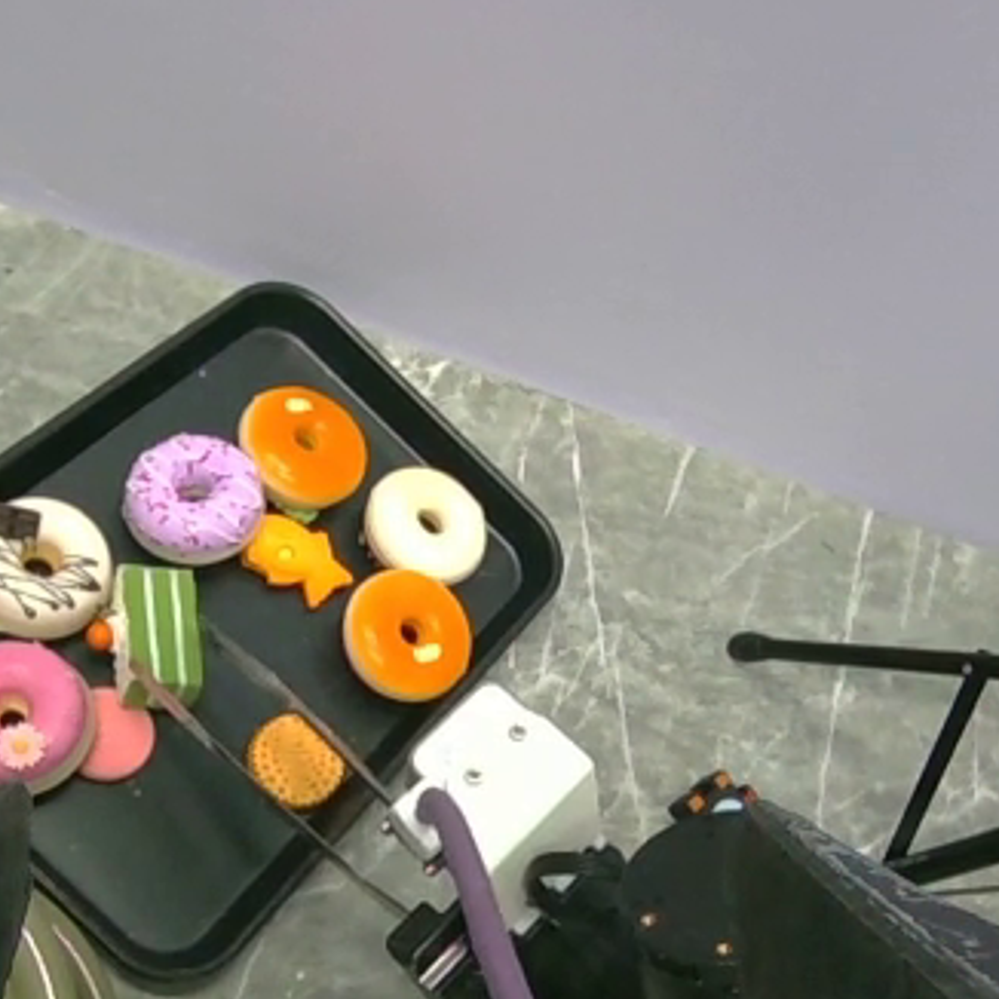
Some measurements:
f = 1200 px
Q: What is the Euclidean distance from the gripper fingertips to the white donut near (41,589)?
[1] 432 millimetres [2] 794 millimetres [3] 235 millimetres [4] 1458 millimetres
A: 1
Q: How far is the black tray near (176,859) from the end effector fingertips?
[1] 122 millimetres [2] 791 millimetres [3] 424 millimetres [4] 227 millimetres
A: 3
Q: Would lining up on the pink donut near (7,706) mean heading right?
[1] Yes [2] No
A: 2
